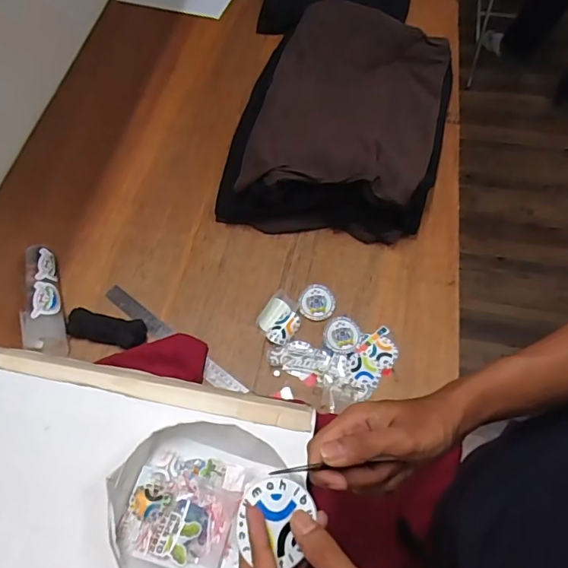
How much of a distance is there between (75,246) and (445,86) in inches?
31.72

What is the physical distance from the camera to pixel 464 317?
1.623 m

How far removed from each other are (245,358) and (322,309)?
150 mm

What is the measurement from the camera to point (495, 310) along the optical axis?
1.637 meters

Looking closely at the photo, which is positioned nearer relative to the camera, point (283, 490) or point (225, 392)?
point (283, 490)

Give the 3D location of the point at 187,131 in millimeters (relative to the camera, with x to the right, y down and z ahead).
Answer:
(-209, -328, 1029)

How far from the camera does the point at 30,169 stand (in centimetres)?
97.6

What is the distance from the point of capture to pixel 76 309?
0.793 metres

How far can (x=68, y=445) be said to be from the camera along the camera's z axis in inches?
21.49

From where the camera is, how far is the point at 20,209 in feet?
3.038

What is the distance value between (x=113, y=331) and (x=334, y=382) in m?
0.366

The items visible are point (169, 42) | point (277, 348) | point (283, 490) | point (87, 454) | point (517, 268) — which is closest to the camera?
point (283, 490)

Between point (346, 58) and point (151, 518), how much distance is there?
34.98 inches

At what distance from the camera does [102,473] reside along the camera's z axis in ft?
1.740

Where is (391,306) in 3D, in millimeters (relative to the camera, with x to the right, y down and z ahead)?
(180, 38, 806)

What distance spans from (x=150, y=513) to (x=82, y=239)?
564 millimetres

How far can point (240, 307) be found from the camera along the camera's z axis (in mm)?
807

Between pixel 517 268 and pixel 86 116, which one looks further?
pixel 517 268

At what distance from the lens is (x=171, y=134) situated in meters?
1.010

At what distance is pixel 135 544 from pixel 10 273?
585 millimetres

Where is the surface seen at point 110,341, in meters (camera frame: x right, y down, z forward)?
(-0.284, 0.093, 0.787)

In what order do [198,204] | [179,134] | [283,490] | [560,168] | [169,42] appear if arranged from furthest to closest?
[560,168] > [169,42] > [179,134] > [198,204] > [283,490]

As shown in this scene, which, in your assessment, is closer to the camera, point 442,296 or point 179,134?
point 442,296
